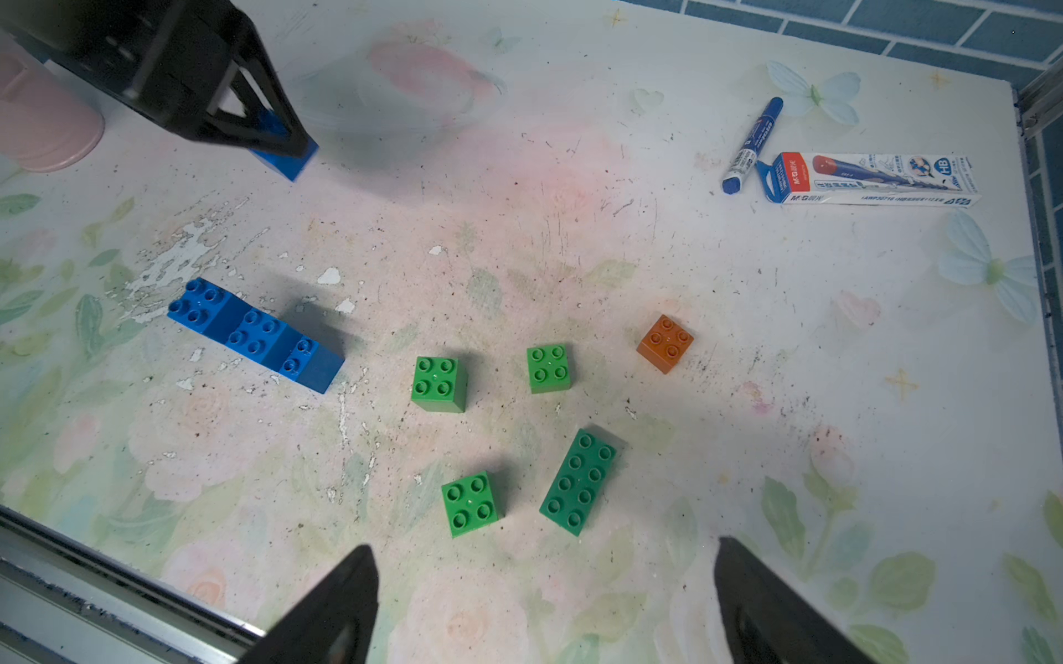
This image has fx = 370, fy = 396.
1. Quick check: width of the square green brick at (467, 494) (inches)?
The real-world width of the square green brick at (467, 494) is close to 1.2 inches.
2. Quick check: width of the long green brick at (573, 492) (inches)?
The real-world width of the long green brick at (573, 492) is close to 1.3 inches.
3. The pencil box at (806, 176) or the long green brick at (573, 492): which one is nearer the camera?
Of the two, the pencil box at (806, 176) and the long green brick at (573, 492), the one nearest the camera is the long green brick.
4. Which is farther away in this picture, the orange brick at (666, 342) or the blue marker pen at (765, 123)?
Of the two, the orange brick at (666, 342) and the blue marker pen at (765, 123), the farther is the blue marker pen.
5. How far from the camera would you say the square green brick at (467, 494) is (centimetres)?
The distance between the lens and the square green brick at (467, 494) is 24.9 centimetres.
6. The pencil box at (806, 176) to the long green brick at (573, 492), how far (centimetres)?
Measured in 3D, the distance from the pencil box at (806, 176) to the long green brick at (573, 492) is 34.9 centimetres.
